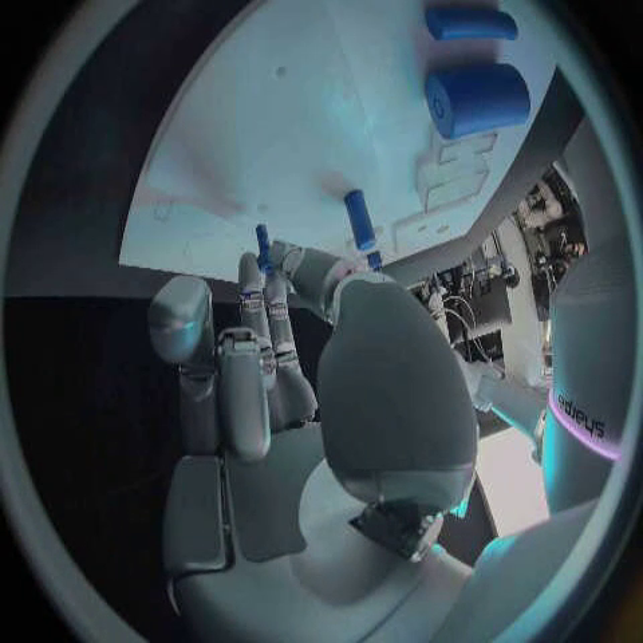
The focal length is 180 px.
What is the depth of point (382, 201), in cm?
15.9
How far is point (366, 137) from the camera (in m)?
0.09
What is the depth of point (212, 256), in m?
0.17
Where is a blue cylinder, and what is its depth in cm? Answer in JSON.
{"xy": [358, 213], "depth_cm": 12.5}
